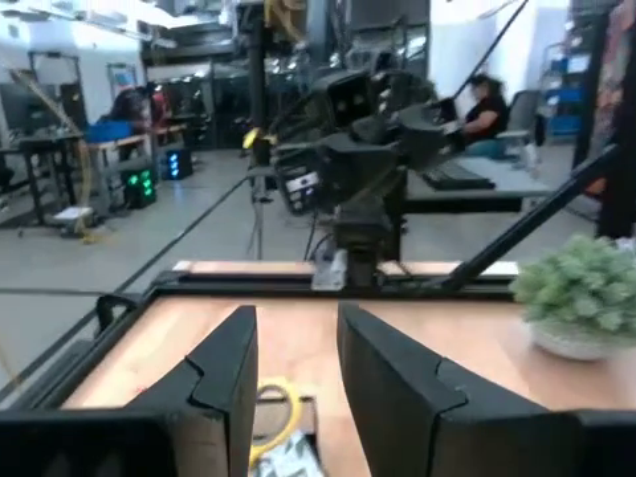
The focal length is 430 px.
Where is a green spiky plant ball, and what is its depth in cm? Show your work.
Pixel: (590, 293)
Endpoints: (583, 337), (601, 239)
Apparent size = √((601 - 583)² + (337 - 239)²) = 100 px
Physical size ≈ 11.7 cm
Distance = focal length × physical size / apparent size = 430 × 11.7 / 100 = 50.3 cm
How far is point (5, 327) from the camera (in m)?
2.445
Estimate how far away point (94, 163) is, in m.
4.405
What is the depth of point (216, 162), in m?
5.656
